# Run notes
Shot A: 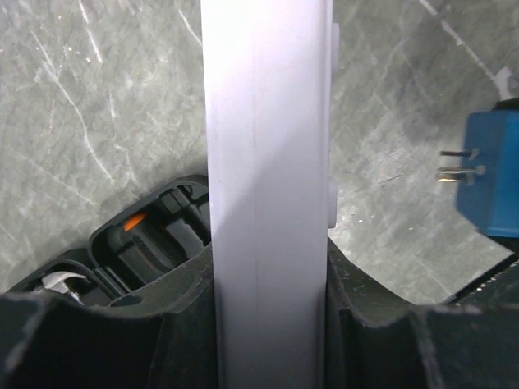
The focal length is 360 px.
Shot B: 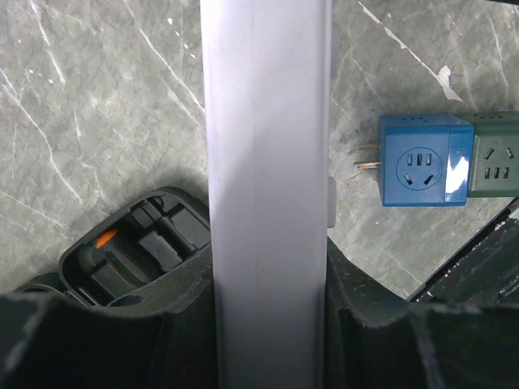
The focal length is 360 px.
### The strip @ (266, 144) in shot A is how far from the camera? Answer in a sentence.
In camera coordinates, the strip @ (266, 144) in shot A has a depth of 8.0 cm.

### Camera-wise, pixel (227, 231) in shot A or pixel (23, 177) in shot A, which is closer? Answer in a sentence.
Checking pixel (227, 231) in shot A against pixel (23, 177) in shot A, the one with less depth is pixel (227, 231) in shot A.

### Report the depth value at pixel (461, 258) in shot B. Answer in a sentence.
The image puts pixel (461, 258) in shot B at a depth of 32.3 cm.

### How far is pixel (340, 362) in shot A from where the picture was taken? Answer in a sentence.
The image puts pixel (340, 362) in shot A at a depth of 7.1 cm.

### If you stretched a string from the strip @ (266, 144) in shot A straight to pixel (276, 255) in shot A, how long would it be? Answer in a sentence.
Between the strip @ (266, 144) in shot A and pixel (276, 255) in shot A, the distance is 2.7 cm.

